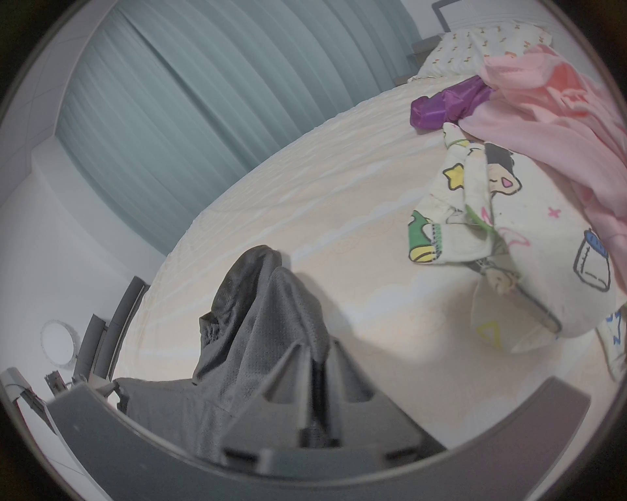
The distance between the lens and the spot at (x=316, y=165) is 314 millimeters.
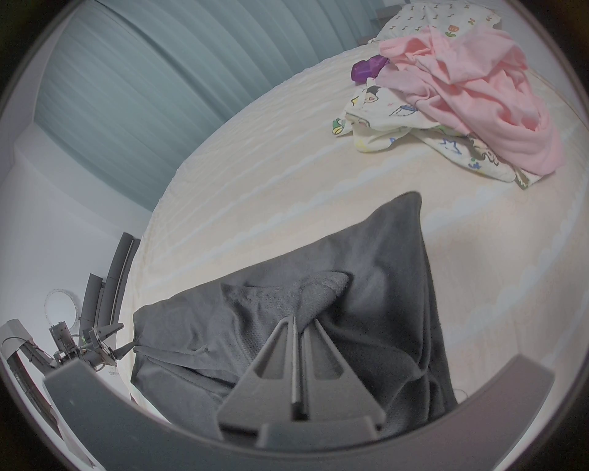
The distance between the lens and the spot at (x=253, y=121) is 480 millimeters.
